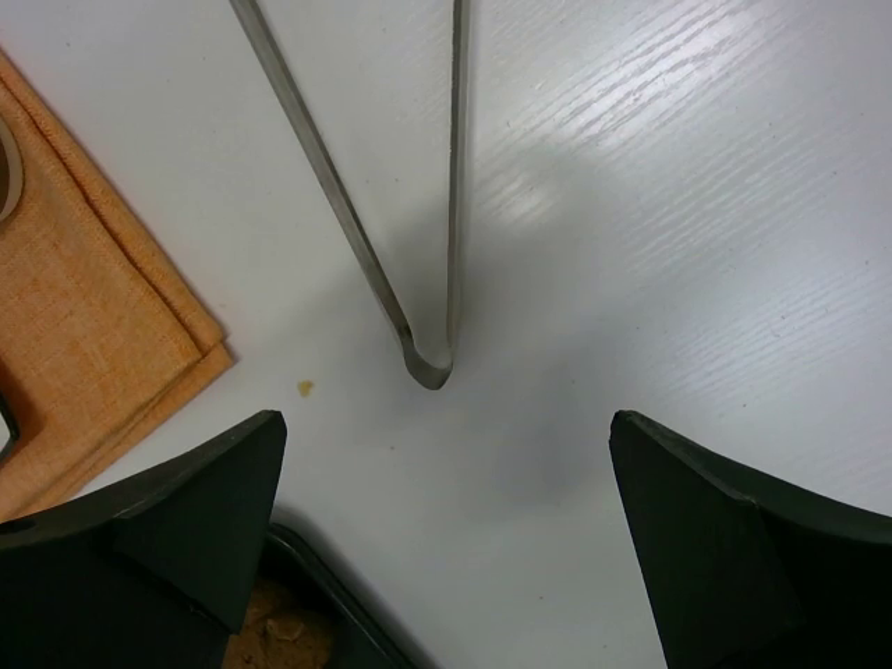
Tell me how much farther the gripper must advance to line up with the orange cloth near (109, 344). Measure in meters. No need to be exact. 0.09 meters
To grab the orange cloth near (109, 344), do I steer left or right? Left
